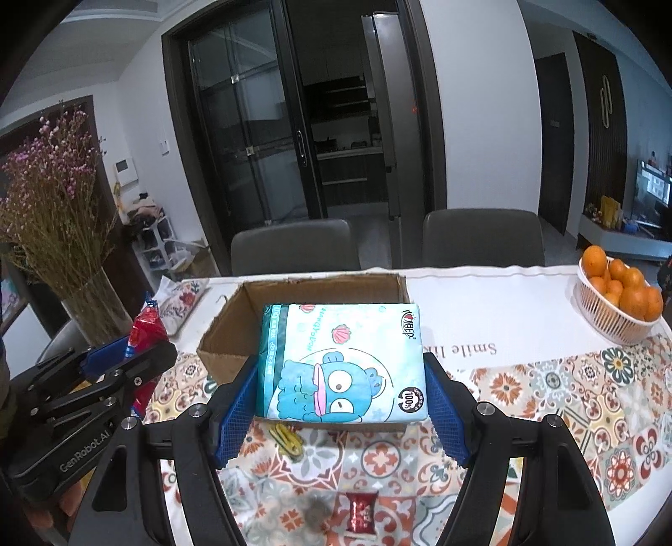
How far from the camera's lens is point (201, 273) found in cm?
162.9

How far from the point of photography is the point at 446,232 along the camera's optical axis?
1.966 ft

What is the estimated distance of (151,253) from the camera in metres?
1.511

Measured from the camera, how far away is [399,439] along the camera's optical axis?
282mm

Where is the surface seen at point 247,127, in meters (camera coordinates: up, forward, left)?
(0.965, 1.258, 0.552)

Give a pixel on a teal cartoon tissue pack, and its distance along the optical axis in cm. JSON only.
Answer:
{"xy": [342, 363], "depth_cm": 9.9}

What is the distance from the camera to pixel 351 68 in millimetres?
2329

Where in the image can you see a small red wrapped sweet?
[362, 514]

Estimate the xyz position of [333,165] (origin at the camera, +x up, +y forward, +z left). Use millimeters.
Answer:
(1545, 2979, 84)

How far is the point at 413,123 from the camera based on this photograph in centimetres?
122.0

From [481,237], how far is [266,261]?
57.8cm

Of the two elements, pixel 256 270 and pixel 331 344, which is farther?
pixel 256 270

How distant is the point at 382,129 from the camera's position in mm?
1284

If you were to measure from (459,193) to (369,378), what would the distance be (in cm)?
137.3

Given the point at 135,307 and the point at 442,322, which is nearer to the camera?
the point at 442,322

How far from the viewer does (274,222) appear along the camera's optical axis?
162.9 centimetres

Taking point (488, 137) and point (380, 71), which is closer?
point (488, 137)

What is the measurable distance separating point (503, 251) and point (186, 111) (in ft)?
6.074

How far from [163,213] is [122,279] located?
58.3 centimetres
